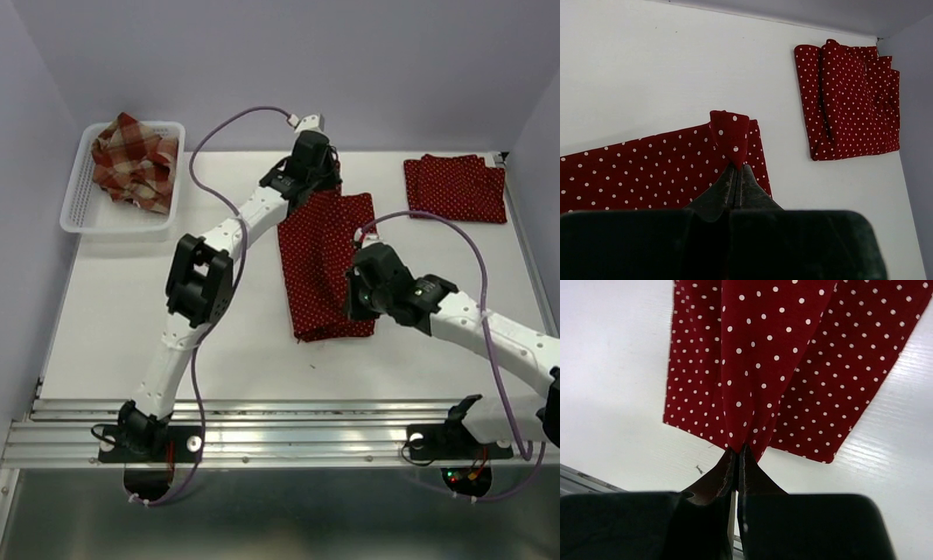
Tell me how far into the scene the folded skirt at [848, 105] sits, measured from the camera.
Answer: 14.9 inches
Need depth of the spot at [742, 107] from the camera.
Answer: 12.5 inches
Is the spot at [904, 35] more remote from the camera than the spot at [837, 54]? Write 1 for yes and 0 for no.
Answer: 1
